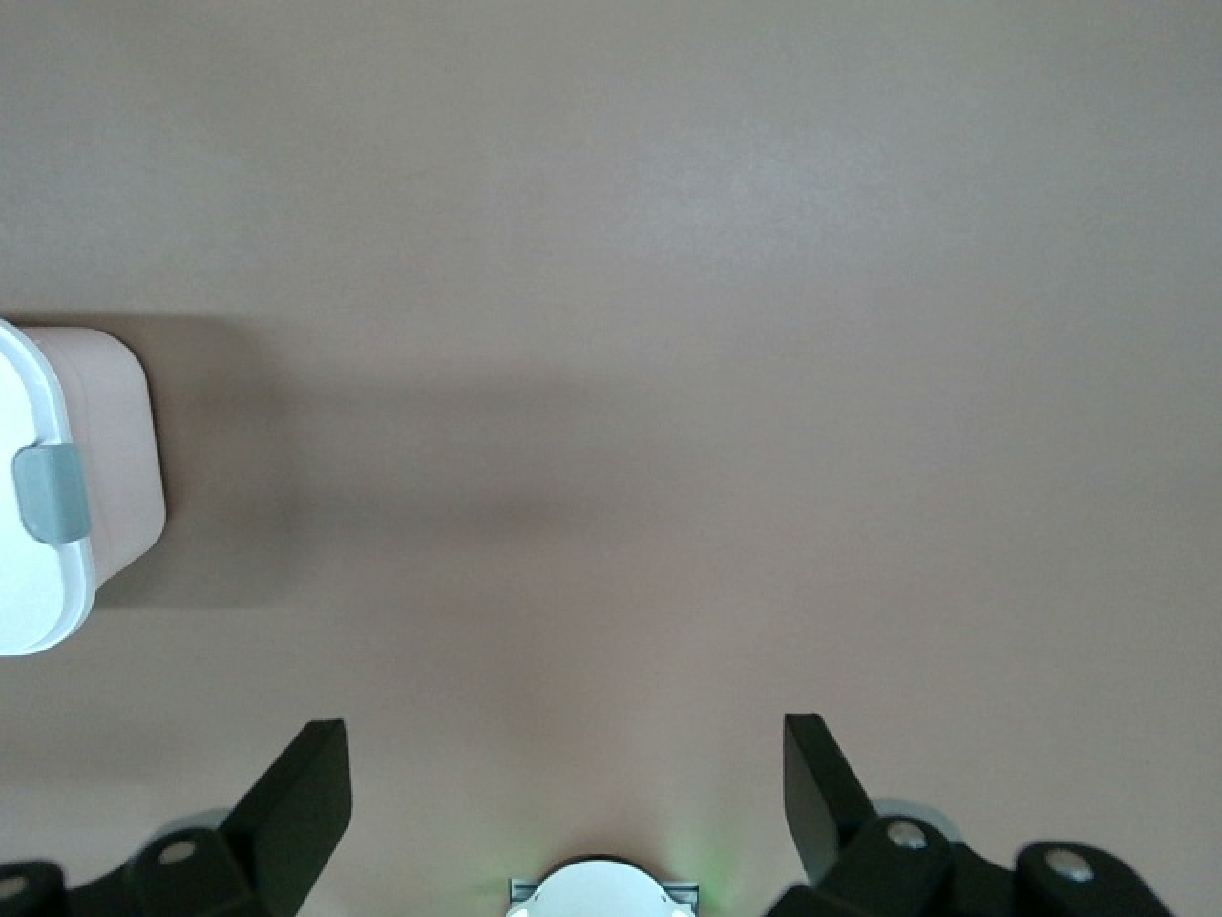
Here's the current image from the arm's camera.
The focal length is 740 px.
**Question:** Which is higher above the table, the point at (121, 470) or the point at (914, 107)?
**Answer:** The point at (121, 470).

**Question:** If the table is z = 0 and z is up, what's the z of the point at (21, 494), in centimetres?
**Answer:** 15.8 centimetres.

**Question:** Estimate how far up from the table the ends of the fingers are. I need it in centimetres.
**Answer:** 45.8 centimetres.

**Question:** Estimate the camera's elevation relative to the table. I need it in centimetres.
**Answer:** 60.1 centimetres.

